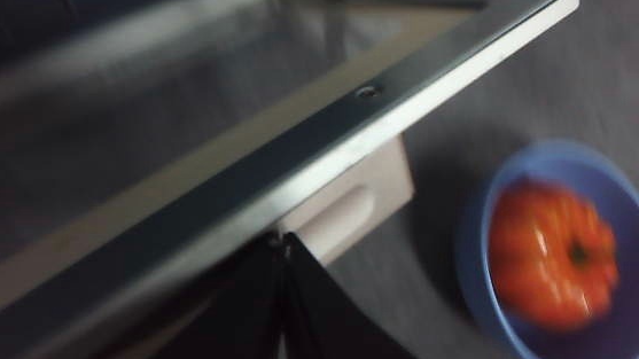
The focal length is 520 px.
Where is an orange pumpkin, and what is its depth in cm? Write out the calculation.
Position in the image: (551, 243)
Edge pixels: (553, 184), (553, 329)
Span in pixels = 329 - 184 = 145 px
Physical span: about 8.2 cm
Distance = focal length * physical span / span in pixels = 520 * 8.2 / 145 = 29.4 cm
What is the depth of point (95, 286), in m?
0.099
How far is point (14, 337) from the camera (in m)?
0.093
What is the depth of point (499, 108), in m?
0.364
